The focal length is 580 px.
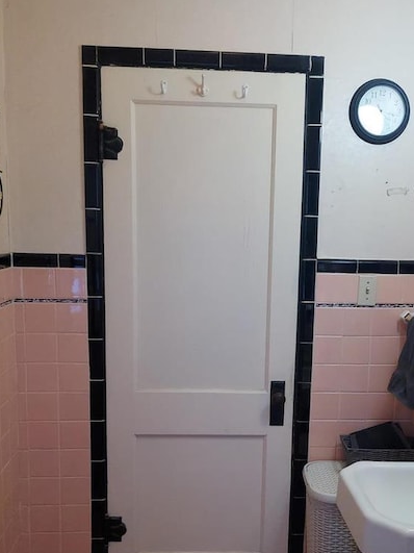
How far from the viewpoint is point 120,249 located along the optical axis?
2158 millimetres

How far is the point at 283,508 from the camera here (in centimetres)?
222

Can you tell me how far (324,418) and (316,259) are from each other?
2.02ft

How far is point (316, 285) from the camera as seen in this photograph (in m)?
2.17

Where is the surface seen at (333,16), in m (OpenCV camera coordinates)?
(0.45, -0.91, 2.14)

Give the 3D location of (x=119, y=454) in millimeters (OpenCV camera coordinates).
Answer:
(-339, 686, 2202)

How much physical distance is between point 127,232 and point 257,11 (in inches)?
35.2

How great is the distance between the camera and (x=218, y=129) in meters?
2.15

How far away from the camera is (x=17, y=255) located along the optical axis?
2.15 metres

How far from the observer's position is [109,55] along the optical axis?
213cm

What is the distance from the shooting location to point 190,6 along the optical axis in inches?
83.6

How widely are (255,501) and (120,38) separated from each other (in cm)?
178

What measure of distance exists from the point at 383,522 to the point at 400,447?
2.71 ft

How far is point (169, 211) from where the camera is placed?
2163 millimetres

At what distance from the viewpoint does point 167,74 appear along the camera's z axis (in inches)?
83.8

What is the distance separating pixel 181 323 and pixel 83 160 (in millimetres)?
674

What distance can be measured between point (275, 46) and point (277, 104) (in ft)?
0.65

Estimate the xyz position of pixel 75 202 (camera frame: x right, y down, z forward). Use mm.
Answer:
(-468, -258, 2153)
